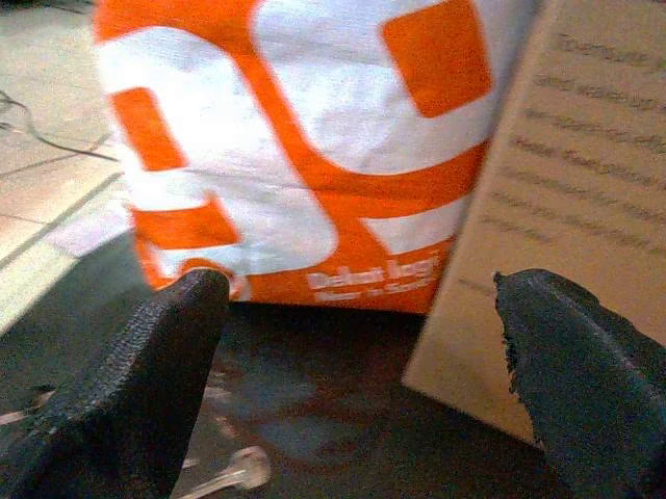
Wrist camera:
Measured from the camera, the farther of the spot at (436, 226) and the spot at (125, 262) is the spot at (125, 262).
The spot at (464, 300) has a depth from the camera of 25cm.
The distance from the spot at (436, 226) to the spot at (125, 262) is 30cm.
The camera's distance to the spot at (229, 238) comes out to 32cm.
The camera depth at the spot at (344, 418) is 31cm.
The spot at (416, 368) has a depth from the camera of 31cm.
The distance between the lens and the spot at (254, 471) is 28cm.
